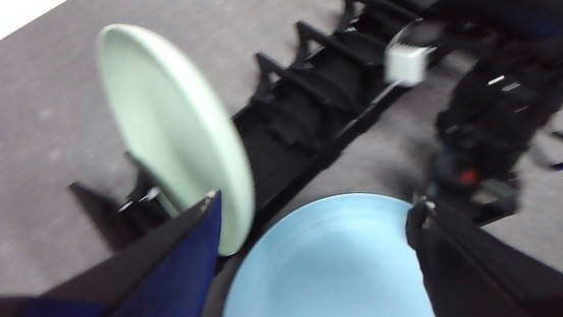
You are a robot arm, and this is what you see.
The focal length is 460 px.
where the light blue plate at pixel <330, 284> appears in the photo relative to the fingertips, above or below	below
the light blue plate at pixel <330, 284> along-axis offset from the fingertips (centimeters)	20
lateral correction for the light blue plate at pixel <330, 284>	right
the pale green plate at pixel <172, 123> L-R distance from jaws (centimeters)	left: 13
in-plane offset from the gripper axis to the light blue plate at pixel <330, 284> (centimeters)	right: 1, then down: 20
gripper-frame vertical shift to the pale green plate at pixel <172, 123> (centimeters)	down: 8
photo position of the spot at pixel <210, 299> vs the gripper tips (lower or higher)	lower
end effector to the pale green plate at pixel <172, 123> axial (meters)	0.26
